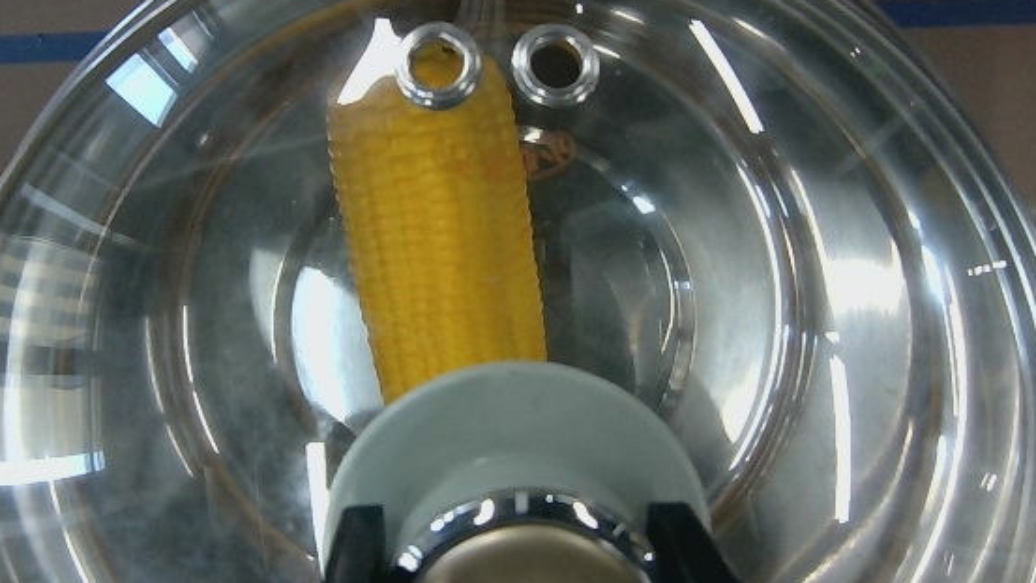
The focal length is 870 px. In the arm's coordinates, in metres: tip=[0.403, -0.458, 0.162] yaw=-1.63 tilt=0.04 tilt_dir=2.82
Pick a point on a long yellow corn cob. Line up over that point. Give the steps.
Long yellow corn cob: pixel (431, 182)
Going straight down, the gripper lands at: (515, 550)
Gap right in the picture ≈ -0.017 m
Gap up in the picture ≈ 0.063 m
Picture right, in the arm's axes = (cos(yaw), sin(yaw)) = (cos(-1.63), sin(-1.63)) = (-0.059, -0.998)
Picture up, in the arm's axes = (-sin(yaw), cos(yaw)) = (0.998, -0.059)
Move = gap right * picture right + gap up * picture up = -0.017 * (-0.059, -0.998) + 0.063 * (0.998, -0.059) = (0.064, 0.013) m
Goal = tip + move = (0.403, -0.458) + (0.064, 0.013) = (0.467, -0.445) m
Distance to move = sqrt(0.064^2 + 0.013^2) = 0.065 m
Lined up already (within 0.02 m)? 0.065 >= 0.02, so no
